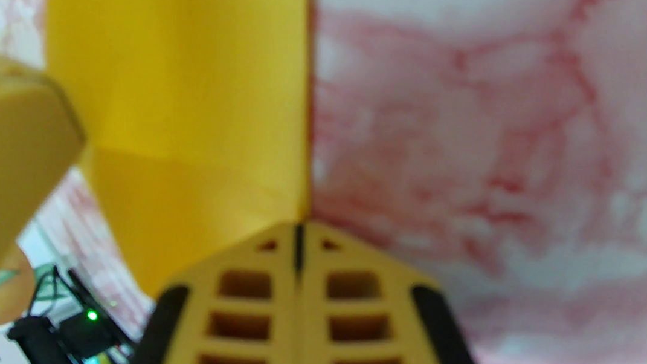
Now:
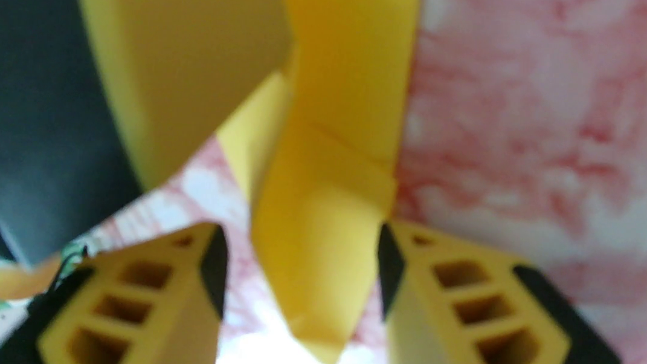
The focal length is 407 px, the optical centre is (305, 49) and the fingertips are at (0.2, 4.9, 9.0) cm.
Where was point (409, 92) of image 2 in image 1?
[310, 139]
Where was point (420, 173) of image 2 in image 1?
[331, 215]
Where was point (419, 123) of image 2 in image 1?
[323, 168]
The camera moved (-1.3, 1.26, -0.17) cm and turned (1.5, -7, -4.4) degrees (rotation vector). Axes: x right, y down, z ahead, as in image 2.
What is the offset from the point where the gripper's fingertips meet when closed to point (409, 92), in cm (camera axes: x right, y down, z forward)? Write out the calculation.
In image 1: (310, 139)
Lens distortion: small
Corrected for the turn = (310, 139) rotated by (-1.5, 7, 4.4) degrees = (353, 153)
Shift in y = 153 − 92 = 61 px
Pixels from centre = 153 − 49 = 104 px
Depth = (focal length × move down − pixels from centre × move ahead) ÷ shift = (407 × 1.26 − 104 × (-0.17)) ÷ 61 = (512.82 − (-17.68)) ÷ 61 = 530.5 ÷ 61 = 8.7 cm
Right of the camera = (x − centre x) × depth ÷ focal length = (409 − 305) × 8.7 ÷ 407 = 2.2 cm
Down from the camera = (y − centre y) × depth ÷ focal length = (92 − 49) × 8.7 ÷ 407 = 0.9 cm
From the fingertips = (right, down, depth) − fingertips = (2.2, 0.9, 8.7) − (0.2, 4.9, 9.0) = (2.0, -4.0, -0.3) cm
Would closing now pinch that exact spot? no
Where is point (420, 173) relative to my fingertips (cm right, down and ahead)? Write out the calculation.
In image 1: (331, 215)
Lens distortion: small
Corrected for the turn = (331, 215) rotated by (-1.5, 7, 4.4) degrees = (368, 233)
Shift in y = 233 − 173 = 60 px
Pixels from centre = 233 − 49 = 184 px
Depth = (focal length × move down − pixels from centre × move ahead) ÷ shift = (407 × 1.26 − 184 × (-0.17)) ÷ 60 = (512.82 − (-31.28)) ÷ 60 = 544.1 ÷ 60 = 9.1 cm
Right of the camera ≈ 2.8 cm
Down from the camera ≈ 3.0 cm
From the fingertips = (right, down, depth) − fingertips = (2.8, 3.0, 9.1) − (0.2, 4.9, 9.0) = (2.6, -1.9, 0.1) cm
Would closing now pinch that exact spot? maybe
